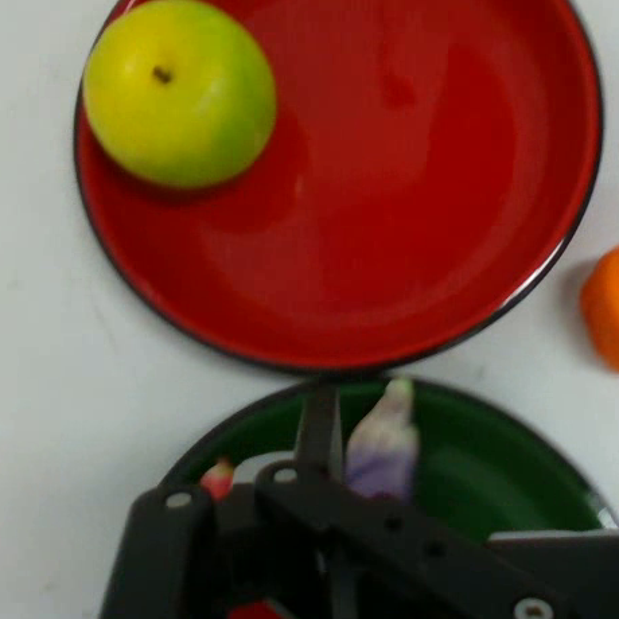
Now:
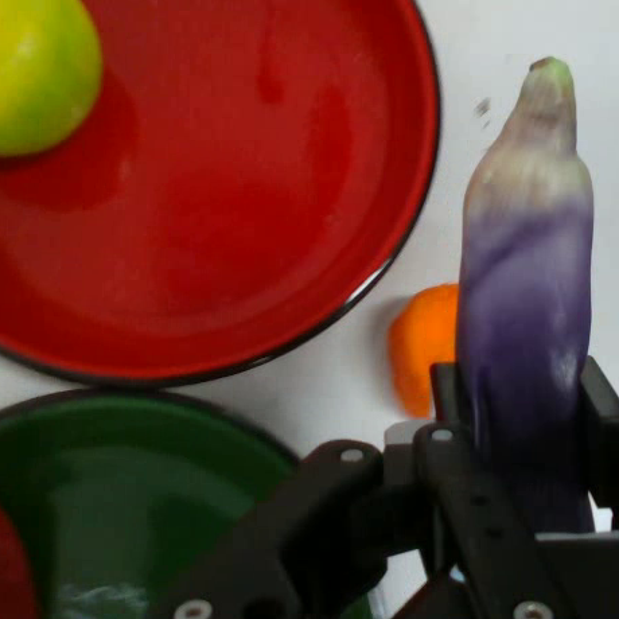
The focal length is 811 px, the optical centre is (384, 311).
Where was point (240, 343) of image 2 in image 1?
[441, 324]
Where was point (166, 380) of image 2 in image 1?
[380, 364]
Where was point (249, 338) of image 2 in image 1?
[448, 318]
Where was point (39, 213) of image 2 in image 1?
[239, 235]
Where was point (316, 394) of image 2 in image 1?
[517, 365]
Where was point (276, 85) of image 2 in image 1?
[431, 78]
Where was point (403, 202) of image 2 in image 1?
[576, 164]
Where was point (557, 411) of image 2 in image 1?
out of view
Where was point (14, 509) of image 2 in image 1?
hidden
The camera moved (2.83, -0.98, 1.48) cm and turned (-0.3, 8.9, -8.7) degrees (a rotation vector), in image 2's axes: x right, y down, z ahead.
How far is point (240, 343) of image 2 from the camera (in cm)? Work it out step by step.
Match in image 1: (441, 324)
Lens distortion: small
With the camera's turn undone = (441, 324) rotated by (0.3, -8.9, 8.7) degrees = (313, 319)
Shift in x = 313 − 240 = 73 px
Pixels from centre = 313 − 384 = -71 px
Depth = (focal length × move right − pixels from centre × move ahead) / shift = (811 × 2.83 − (-71) × 1.48) / 73 = (2295.13 − (-105.08)) / 73 = 2400.21 / 73 = 32.9 cm
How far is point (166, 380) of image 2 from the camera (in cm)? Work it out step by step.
Match in image 1: (380, 364)
Lens distortion: small
With the camera's turn undone = (380, 364) rotated by (0.3, -8.9, 8.7) degrees = (246, 350)
Shift in x = 246 − 166 = 80 px
Pixels from centre = 246 − 384 = -138 px
Depth = (focal length × move right − pixels from centre × move ahead) / shift = (811 × 2.83 − (-138) × 1.48) / 80 = (2295.13 − (-204.24)) / 80 = 2499.37 / 80 = 31.2 cm
